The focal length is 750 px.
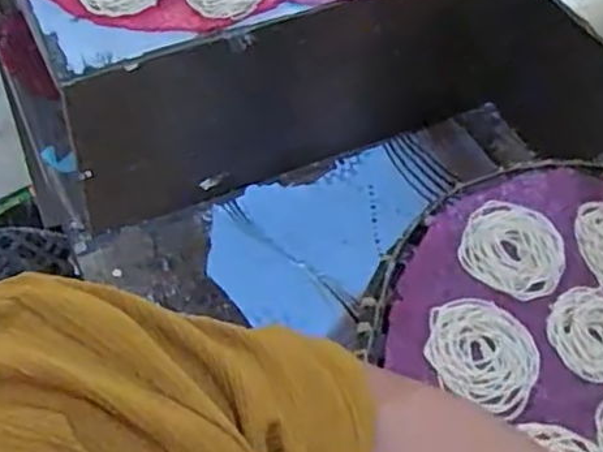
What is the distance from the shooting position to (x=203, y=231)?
0.810m

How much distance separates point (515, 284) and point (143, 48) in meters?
0.354

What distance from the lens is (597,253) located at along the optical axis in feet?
1.962

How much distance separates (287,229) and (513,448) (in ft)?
1.642

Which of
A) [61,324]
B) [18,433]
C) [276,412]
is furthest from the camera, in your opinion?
[276,412]

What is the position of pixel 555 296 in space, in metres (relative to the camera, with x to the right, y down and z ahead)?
(0.183, 0.050, 0.575)

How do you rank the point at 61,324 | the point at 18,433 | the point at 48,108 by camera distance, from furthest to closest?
the point at 48,108 > the point at 61,324 > the point at 18,433

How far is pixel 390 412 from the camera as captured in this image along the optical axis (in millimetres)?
378

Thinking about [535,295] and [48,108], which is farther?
[48,108]

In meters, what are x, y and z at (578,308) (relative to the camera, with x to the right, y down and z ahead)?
(0.197, 0.058, 0.570)

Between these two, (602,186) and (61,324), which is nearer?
(61,324)

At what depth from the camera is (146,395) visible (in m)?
0.261

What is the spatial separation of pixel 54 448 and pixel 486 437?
0.702ft

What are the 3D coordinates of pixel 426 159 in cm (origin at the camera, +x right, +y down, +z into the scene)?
(14.9, -8.1, 92.5)

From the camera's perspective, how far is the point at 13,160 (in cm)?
154.9

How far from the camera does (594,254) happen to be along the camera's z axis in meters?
0.597

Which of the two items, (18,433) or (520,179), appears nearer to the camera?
(18,433)

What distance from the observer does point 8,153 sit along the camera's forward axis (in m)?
1.531

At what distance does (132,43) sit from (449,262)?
320mm

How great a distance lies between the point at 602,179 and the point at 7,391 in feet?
1.768

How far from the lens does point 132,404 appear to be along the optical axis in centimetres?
25.4

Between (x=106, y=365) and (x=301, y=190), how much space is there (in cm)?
62.0

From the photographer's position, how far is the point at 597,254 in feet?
1.959
